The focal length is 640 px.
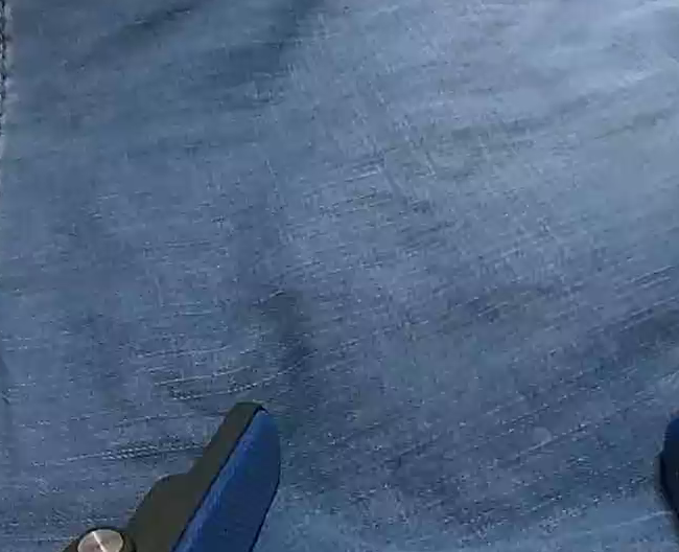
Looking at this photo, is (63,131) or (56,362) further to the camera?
(63,131)

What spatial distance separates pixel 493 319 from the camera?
4.80 inches

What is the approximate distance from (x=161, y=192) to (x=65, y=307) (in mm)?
37

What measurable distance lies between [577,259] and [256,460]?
76mm

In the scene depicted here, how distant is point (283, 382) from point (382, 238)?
3.8 cm

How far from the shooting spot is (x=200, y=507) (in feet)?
0.279

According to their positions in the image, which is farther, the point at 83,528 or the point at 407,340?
the point at 407,340

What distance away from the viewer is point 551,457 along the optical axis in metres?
0.104

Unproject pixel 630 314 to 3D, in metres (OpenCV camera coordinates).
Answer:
(0.057, 0.008, 0.118)

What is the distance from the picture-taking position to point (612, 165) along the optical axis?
0.144 metres

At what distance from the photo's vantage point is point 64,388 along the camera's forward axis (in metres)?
0.117

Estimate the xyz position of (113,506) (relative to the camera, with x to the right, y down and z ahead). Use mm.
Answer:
(-40, 39, 102)

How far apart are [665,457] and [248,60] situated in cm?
14.7

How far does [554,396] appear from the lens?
111 millimetres

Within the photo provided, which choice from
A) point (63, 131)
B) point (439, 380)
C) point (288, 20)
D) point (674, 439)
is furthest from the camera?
point (288, 20)

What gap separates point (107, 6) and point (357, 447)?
0.493 feet

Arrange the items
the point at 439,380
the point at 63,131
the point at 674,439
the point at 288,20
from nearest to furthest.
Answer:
the point at 674,439
the point at 439,380
the point at 63,131
the point at 288,20

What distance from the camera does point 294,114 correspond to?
6.54 inches

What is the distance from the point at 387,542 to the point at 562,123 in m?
0.110

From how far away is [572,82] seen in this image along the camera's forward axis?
0.538ft

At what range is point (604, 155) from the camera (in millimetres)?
146

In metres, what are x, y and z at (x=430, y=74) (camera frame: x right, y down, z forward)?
(0.024, -0.055, 0.168)

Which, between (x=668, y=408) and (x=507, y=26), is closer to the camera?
(x=668, y=408)
